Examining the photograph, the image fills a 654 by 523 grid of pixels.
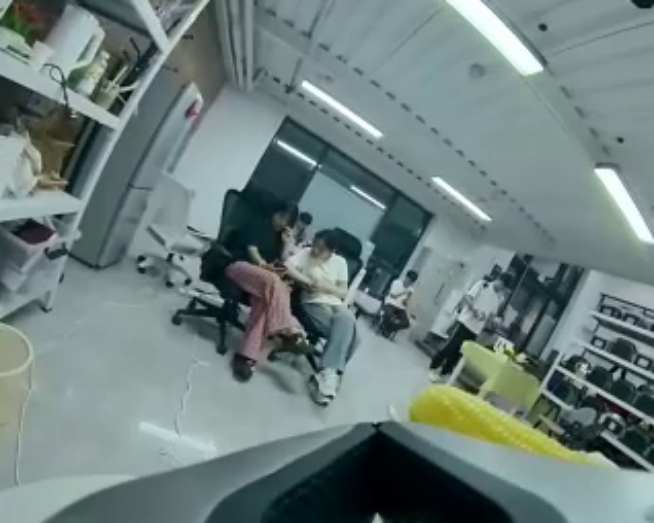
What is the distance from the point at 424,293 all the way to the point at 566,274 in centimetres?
232.5

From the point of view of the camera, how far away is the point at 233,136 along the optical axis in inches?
174.09

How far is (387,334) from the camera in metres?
4.51

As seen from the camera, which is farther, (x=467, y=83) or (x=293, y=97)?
(x=293, y=97)

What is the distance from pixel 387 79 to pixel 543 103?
1757 millimetres

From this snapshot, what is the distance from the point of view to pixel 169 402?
49.71 inches

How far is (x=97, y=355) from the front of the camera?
4.153 ft

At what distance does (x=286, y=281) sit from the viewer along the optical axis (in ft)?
7.47

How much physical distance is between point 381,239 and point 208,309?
2847mm

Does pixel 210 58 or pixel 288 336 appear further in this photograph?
pixel 210 58

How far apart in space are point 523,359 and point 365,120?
3.38 meters

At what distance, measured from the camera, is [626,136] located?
1641 millimetres

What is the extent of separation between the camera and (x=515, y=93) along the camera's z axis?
6.920ft

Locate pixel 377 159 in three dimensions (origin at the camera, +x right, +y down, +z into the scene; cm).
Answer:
(71.4, -148.5, 434.8)

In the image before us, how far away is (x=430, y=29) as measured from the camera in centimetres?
201.9

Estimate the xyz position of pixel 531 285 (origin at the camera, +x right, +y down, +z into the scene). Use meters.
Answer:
(2.984, 0.348, 3.974)

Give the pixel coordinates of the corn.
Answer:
(511,425)
